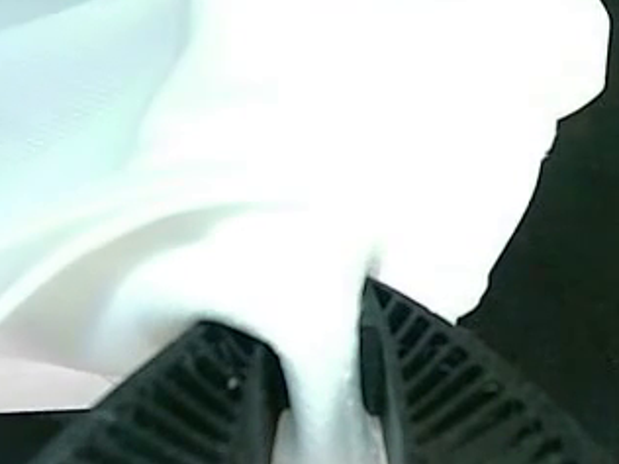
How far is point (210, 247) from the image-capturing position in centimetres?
13.5

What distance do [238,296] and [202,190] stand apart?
1.9 cm

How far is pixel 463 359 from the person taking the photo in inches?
4.39

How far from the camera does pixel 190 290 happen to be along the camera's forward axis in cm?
13.1

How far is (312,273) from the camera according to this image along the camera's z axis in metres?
0.132

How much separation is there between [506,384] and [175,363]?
0.135 ft

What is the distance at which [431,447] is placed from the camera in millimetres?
97

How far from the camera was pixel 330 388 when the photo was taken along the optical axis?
0.127 meters

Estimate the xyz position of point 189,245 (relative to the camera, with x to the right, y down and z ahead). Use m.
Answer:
(-0.018, 0.002, 0.136)

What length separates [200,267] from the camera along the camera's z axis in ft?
0.437

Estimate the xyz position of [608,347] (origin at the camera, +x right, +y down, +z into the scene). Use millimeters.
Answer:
(83, 32, 243)

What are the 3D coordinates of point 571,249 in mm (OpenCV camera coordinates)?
(73, 5, 242)

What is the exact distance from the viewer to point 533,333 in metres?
0.243

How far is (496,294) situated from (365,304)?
0.394 ft

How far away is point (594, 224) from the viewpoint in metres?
0.241
